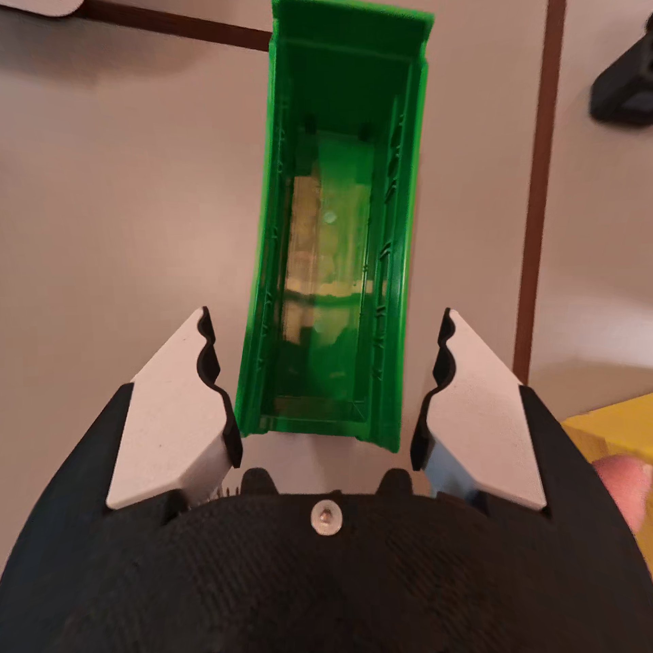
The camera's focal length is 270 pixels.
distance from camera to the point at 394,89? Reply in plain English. By my estimate, the point at 394,89 is 0.220 metres from the camera.
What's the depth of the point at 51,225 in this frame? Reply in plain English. The distance between the lens and the point at 51,225 is 0.256 metres.
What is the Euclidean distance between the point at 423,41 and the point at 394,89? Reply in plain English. As the crow flies, the point at 423,41 to the point at 394,89 is 0.039 metres.
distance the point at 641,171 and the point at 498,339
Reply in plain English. The estimated distance from the point at 498,339 to the point at 641,171 is 0.248 metres.
